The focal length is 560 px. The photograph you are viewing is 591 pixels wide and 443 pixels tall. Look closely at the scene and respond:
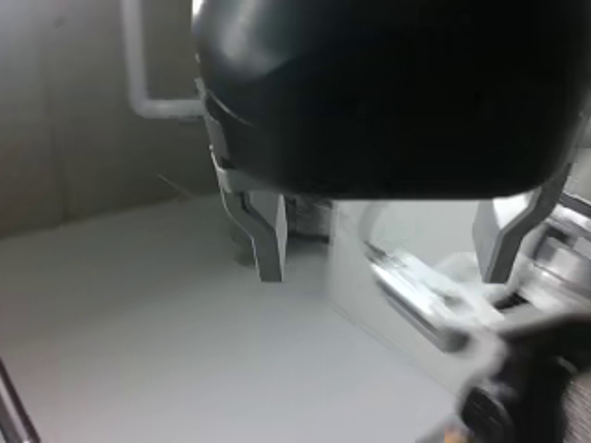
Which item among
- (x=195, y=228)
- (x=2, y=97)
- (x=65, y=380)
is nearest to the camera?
(x=65, y=380)

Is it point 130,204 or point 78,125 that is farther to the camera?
point 130,204

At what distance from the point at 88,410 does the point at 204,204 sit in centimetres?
137.7

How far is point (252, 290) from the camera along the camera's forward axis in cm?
212.4

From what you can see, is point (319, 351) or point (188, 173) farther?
point (188, 173)

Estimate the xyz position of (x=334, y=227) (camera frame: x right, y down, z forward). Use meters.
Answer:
(0.132, 0.019, 1.900)

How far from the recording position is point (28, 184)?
239.5 centimetres

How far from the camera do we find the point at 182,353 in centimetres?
179.2

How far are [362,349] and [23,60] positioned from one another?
5.400 feet

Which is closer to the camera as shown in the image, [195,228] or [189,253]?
[189,253]

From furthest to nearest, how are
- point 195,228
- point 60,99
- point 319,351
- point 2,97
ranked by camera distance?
point 195,228, point 60,99, point 2,97, point 319,351

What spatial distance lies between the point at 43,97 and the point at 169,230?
0.72 metres

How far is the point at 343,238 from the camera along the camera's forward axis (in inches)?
73.91

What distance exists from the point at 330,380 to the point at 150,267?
0.93 m

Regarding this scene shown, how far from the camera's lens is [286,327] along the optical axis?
6.295 feet

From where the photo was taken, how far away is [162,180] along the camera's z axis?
2.80 metres

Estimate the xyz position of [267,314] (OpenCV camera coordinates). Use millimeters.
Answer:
(-97, 326, 1985)

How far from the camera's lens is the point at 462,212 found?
1443mm

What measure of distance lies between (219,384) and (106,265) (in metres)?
0.83

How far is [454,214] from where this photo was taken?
4.801 feet

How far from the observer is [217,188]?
3034 mm

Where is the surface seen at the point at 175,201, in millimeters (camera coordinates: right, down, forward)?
(-589, -99, 2830)

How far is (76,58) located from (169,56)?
0.35 metres
